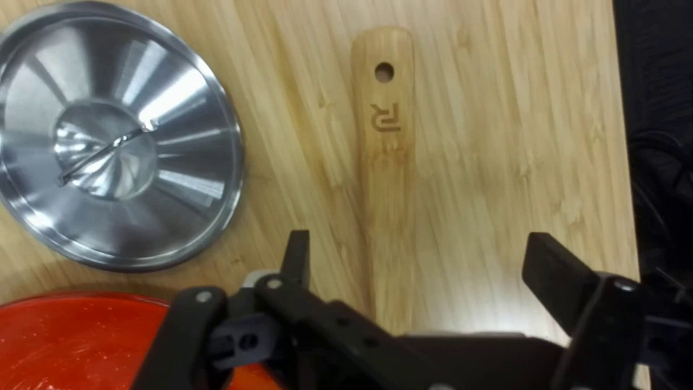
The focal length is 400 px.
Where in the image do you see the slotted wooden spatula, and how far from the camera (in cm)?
[389, 184], 17.3 cm

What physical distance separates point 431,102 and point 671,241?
0.288 meters

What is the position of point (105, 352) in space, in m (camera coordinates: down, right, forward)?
(0.080, -0.123, 0.204)

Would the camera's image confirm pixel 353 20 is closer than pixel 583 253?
Yes

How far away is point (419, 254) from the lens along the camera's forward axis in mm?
196

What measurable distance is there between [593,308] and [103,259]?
0.670 feet

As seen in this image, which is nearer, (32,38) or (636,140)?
(32,38)

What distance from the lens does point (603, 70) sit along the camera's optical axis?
166 millimetres

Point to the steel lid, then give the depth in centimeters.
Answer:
(116, 141), 17.5 centimeters

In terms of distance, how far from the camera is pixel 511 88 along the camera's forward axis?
0.170 m

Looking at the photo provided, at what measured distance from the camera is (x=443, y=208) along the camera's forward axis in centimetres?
18.8

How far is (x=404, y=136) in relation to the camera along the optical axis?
167mm

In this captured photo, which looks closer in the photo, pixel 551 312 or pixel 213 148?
pixel 551 312

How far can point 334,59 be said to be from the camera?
17.0 cm

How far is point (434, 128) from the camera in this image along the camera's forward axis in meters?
0.176

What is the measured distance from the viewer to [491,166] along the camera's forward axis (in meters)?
0.180

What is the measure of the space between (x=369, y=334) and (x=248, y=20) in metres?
0.139

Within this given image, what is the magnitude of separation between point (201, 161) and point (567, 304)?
0.155 metres

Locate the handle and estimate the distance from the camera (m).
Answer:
[390, 227], 0.179 m

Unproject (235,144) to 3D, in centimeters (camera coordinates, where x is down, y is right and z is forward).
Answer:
(-2.3, -4.9, 17.7)
